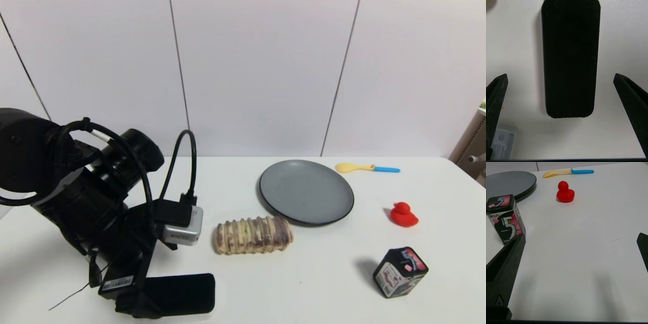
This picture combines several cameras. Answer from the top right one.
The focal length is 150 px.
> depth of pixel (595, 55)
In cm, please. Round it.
15 centimeters
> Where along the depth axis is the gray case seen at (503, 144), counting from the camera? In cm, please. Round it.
20 centimeters
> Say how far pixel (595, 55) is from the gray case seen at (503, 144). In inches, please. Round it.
7 inches
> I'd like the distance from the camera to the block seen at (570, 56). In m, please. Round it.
0.15 meters
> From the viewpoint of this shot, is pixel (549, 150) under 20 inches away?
yes
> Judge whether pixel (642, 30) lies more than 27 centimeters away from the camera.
no
